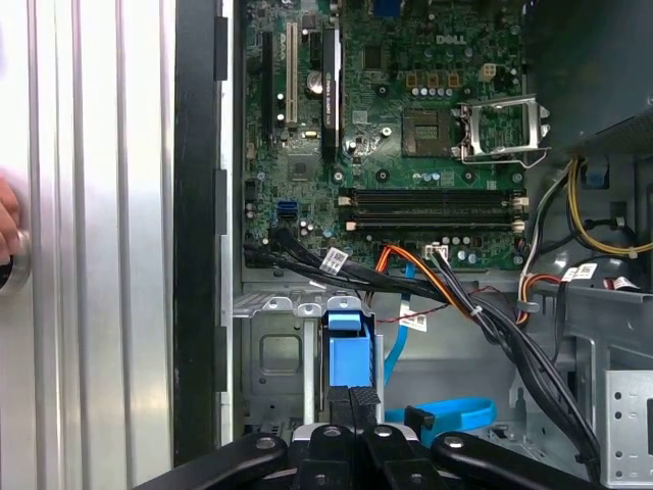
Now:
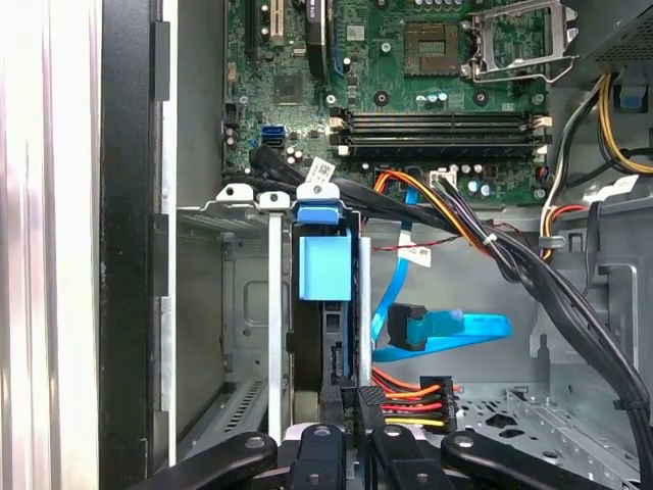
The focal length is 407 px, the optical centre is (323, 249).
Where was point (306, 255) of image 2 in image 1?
[335, 353]
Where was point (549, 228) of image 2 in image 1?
[526, 293]
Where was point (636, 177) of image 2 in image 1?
[595, 264]
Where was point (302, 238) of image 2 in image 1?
[332, 340]
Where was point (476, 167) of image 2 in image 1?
[465, 239]
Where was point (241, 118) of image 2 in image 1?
[258, 192]
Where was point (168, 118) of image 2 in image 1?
[225, 248]
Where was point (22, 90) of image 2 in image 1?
[56, 160]
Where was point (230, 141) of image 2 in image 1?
[249, 215]
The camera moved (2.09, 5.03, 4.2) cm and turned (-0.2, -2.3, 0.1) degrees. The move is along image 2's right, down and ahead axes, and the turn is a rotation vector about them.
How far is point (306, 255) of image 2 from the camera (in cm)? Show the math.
Same point in image 1: (335, 353)
Lens distortion: small
Corrected for the turn = (335, 353) rotated by (0.2, 2.3, -0.1) degrees = (352, 352)
Parallax in y = 352 - 255 = 97 px
Pixels from centre = 352 - 249 = 103 px
Depth = (focal length · move down - pixels from centre · move ahead) / parallax = (407 · 5.03 - 103 · 4.2) / 97 = (2047.21 - 432.6) / 97 = 1614.61 / 97 = 16.6 cm
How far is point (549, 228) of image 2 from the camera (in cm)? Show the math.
Same point in image 1: (526, 293)
Lens distortion: small
Corrected for the turn = (526, 293) rotated by (0.2, 2.3, -0.1) degrees = (547, 292)
Parallax in y = 292 - 228 = 64 px
Pixels from centre = 292 - 249 = 43 px
Depth = (focal length · move down - pixels from centre · move ahead) / parallax = (407 · 5.03 - 43 · 4.2) / 64 = (2047.21 - 180.6) / 64 = 1866.61 / 64 = 29.2 cm
